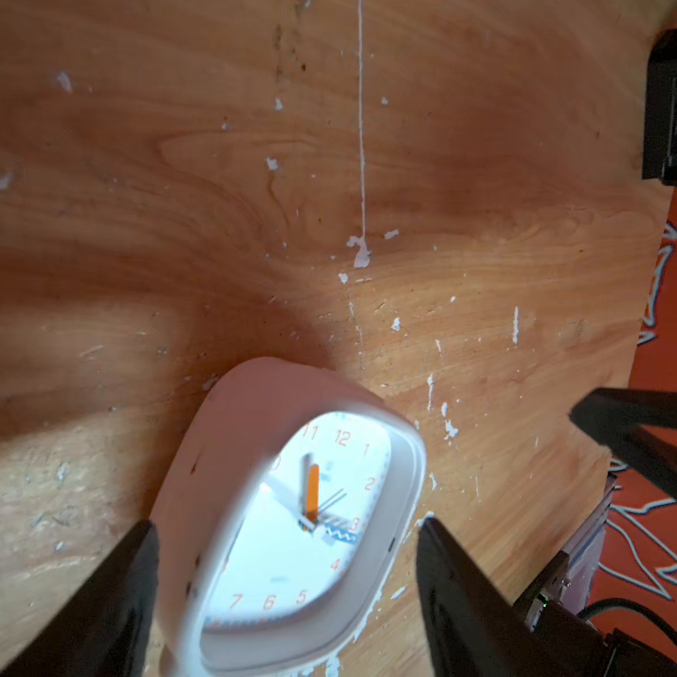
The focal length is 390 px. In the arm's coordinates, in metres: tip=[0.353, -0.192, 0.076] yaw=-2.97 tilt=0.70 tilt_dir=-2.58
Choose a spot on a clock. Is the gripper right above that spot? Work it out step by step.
Clock: at (290, 491)
Spot straight below the gripper: (241, 493)
Error right in the picture ≈ 0.037 m
Error up in the picture ≈ -0.028 m
Picture right, in the arm's axes = (cos(yaw), sin(yaw)) = (cos(-2.97), sin(-2.97)) = (-0.985, -0.171)
Picture up, in the arm's axes = (-sin(yaw), cos(yaw)) = (0.171, -0.985)
Move = error right × picture right + error up × picture up = 0.037 × (-0.985, -0.171) + (-0.028) × (0.171, -0.985) = (-0.041, 0.021) m
New position = tip + move = (0.353, -0.192) + (-0.041, 0.021) = (0.312, -0.171) m
Length of the move = √((-0.041)² + 0.021²) = 0.046 m
Lined up (within 0.02 m)? 0.046 ≥ 0.02, so no
